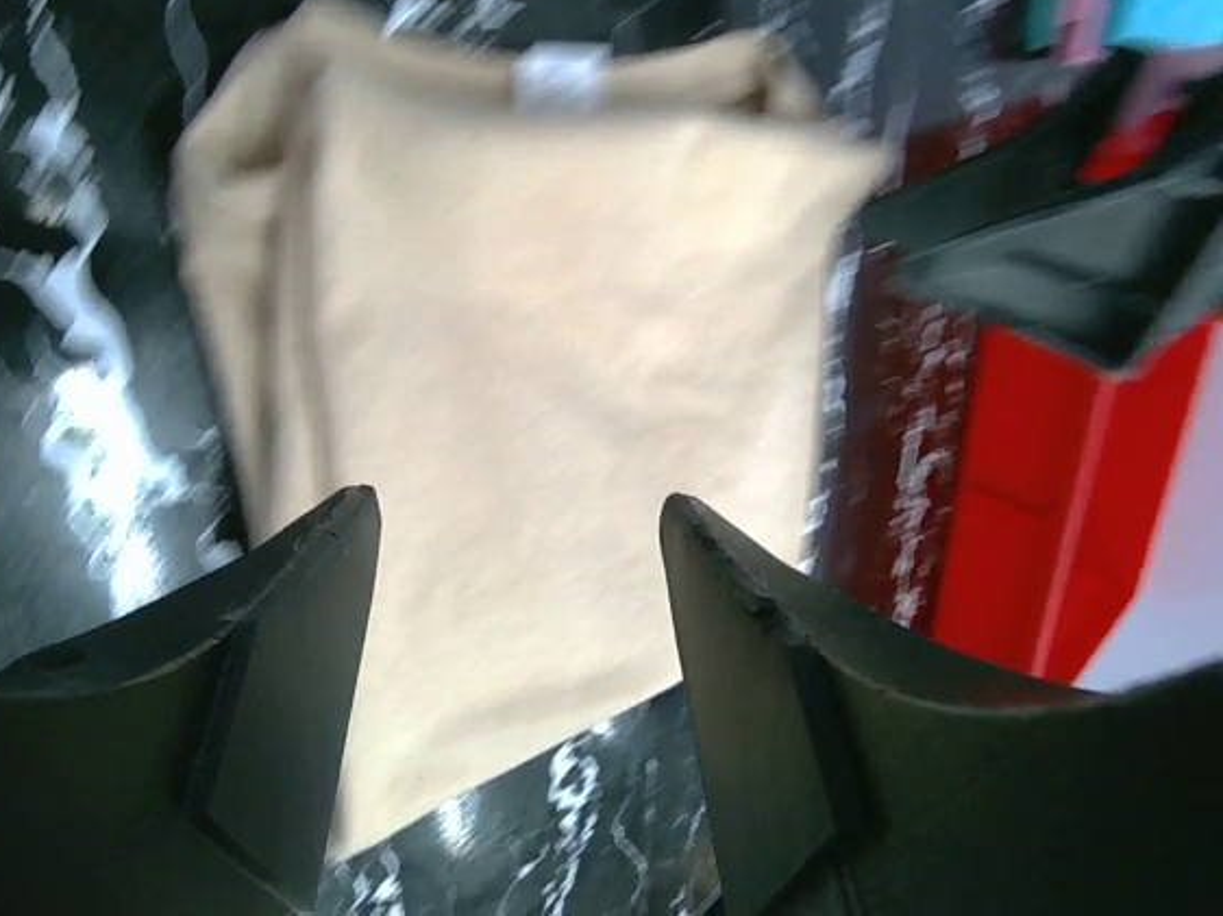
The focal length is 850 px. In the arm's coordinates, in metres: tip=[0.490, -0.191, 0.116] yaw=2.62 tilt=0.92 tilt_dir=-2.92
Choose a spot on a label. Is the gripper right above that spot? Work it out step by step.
Label: pixel (558, 77)
Where the gripper would land: (311, 417)
Error right in the image ≈ 0.088 m
Error up in the image ≈ 0.079 m
Image right, in the arm's axes = (cos(yaw), sin(yaw)) = (cos(2.62), sin(2.62)) = (-0.867, 0.498)
Image up, in the arm's axes = (-sin(yaw), cos(yaw)) = (-0.498, -0.867)
Move = error right · image right + error up · image up = 0.088 · (-0.867, 0.498) + 0.079 · (-0.498, -0.867) = (-0.116, -0.025) m
Goal = tip + move = (0.490, -0.191) + (-0.116, -0.025) = (0.374, -0.216) m
Length of the move = √((-0.116)² + (-0.025)²) = 0.119 m
Lined up (within 0.02 m)? 0.119 ≥ 0.02, so no
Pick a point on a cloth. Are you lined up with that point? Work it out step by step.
Cloth: pixel (542, 327)
Where the gripper would land: (311, 417)
Error right in the image ≈ 0.073 m
Error up in the image ≈ 0.012 m
Image right, in the arm's axes = (cos(yaw), sin(yaw)) = (cos(2.62), sin(2.62)) = (-0.867, 0.498)
Image up, in the arm's axes = (-sin(yaw), cos(yaw)) = (-0.498, -0.867)
Move = error right · image right + error up · image up = 0.073 · (-0.867, 0.498) + 0.012 · (-0.498, -0.867) = (-0.069, 0.026) m
Goal = tip + move = (0.490, -0.191) + (-0.069, 0.026) = (0.421, -0.165) m
Length of the move = √((-0.069)² + 0.026²) = 0.074 m
Lined up (within 0.02 m)? 0.074 ≥ 0.02, so no
